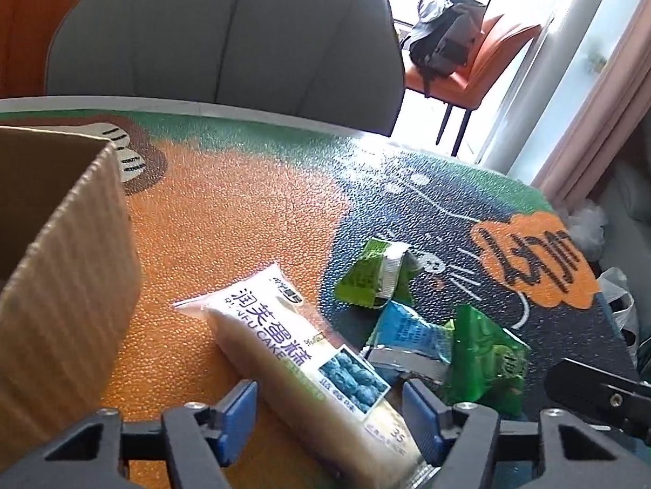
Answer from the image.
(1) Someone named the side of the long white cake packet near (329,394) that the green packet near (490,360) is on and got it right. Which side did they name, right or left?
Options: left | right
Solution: right
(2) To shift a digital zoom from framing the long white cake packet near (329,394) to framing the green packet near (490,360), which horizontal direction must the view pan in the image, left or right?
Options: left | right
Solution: right
